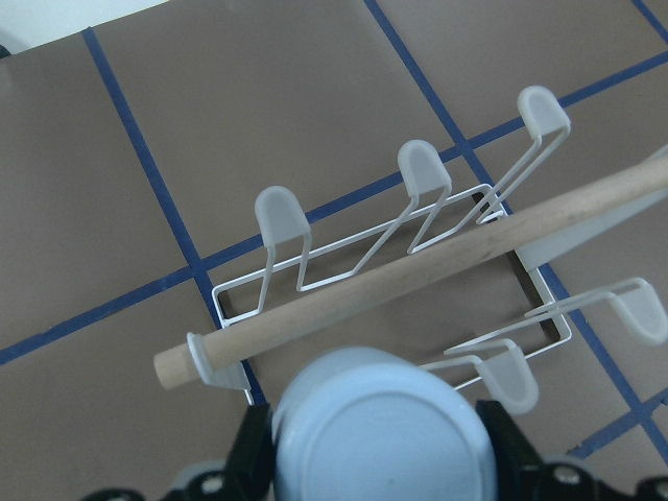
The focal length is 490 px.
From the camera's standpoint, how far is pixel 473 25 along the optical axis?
1.451 ft

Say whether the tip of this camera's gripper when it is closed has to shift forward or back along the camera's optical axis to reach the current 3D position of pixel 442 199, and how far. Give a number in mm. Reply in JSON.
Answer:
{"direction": "forward", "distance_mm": 74}

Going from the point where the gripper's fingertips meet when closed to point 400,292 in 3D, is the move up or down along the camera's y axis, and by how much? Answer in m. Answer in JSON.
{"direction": "up", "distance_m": 0.041}

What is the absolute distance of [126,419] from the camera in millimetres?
328

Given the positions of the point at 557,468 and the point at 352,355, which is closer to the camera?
the point at 557,468

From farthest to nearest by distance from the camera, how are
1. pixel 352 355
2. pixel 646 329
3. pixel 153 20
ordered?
pixel 153 20
pixel 646 329
pixel 352 355

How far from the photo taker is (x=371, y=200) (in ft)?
1.264

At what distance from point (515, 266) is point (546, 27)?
23.6 cm

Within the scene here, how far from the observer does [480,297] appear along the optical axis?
36.7cm

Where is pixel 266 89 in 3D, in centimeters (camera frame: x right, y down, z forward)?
(-5.9, -13.6, 40.9)

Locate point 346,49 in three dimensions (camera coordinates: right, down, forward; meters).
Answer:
(0.009, -0.176, 0.425)

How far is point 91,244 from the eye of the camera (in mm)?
361

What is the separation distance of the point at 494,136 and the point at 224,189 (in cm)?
22.8

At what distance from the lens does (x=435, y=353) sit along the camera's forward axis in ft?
1.156

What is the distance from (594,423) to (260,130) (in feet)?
1.100

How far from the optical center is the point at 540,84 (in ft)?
1.405

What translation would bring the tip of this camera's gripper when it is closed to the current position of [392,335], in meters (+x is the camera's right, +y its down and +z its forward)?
(0.030, 0.004, 0.194)

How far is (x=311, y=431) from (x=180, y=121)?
329 mm

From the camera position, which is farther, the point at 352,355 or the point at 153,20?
the point at 153,20

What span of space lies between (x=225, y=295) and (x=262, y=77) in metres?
0.190

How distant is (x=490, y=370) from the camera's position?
0.196m

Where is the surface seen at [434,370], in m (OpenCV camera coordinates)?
(0.071, 0.086, 0.348)

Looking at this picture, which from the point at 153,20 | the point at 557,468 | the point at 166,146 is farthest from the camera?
the point at 153,20

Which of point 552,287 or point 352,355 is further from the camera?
point 552,287

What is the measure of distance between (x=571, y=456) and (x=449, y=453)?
0.856ft

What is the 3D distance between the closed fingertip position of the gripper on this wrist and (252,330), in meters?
0.053

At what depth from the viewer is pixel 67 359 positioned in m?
0.337
